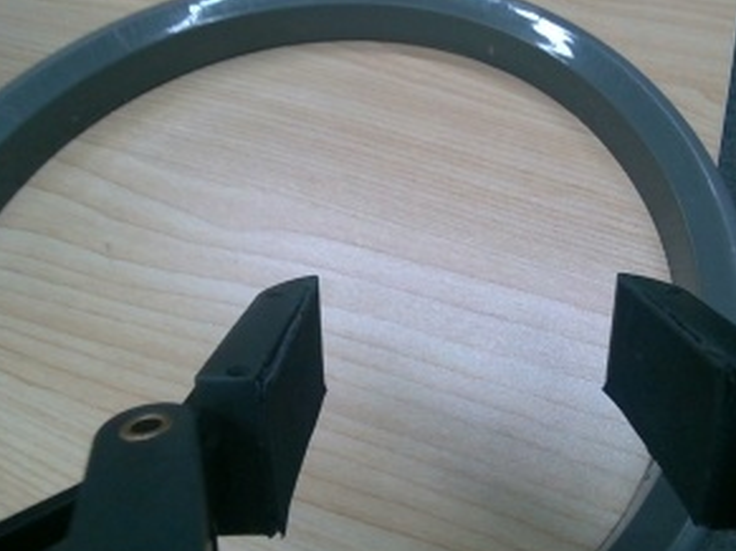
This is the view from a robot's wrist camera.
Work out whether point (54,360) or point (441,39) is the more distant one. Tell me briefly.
Of the two, point (54,360) and point (441,39), the farther is point (441,39).
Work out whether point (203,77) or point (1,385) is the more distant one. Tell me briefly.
Of the two, point (203,77) and point (1,385), the farther is point (203,77).
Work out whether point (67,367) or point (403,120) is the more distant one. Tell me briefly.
Of the two, point (67,367) and point (403,120), the farther is point (403,120).
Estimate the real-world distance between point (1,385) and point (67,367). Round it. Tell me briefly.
A straight line from point (1,385) to point (67,367) would be 2 centimetres long.
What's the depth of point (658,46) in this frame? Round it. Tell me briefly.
In camera coordinates, point (658,46) has a depth of 21 centimetres.
